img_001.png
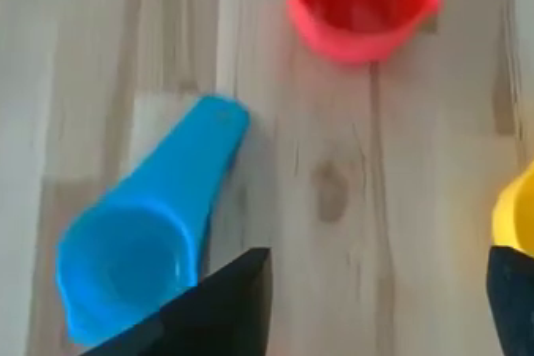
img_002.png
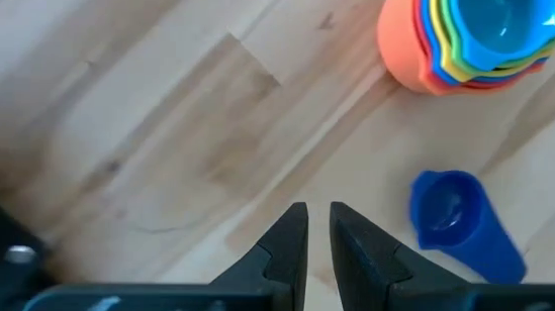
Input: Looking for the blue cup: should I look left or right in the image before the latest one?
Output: left
